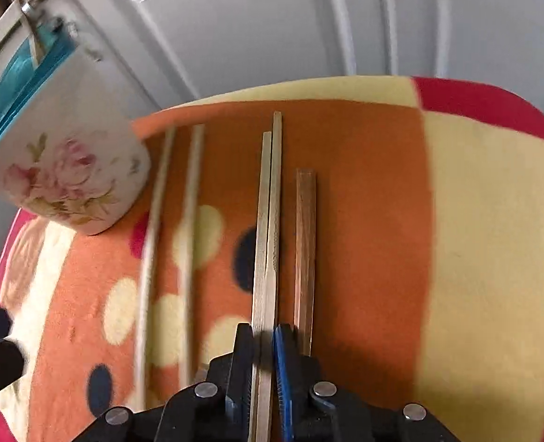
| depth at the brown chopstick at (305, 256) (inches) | 5.3 |
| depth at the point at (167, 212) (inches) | 7.1 |
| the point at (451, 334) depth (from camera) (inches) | 4.0 |
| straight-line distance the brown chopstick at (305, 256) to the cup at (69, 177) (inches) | 5.7 |
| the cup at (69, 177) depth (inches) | 5.5 |
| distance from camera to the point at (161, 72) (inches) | 18.0 |
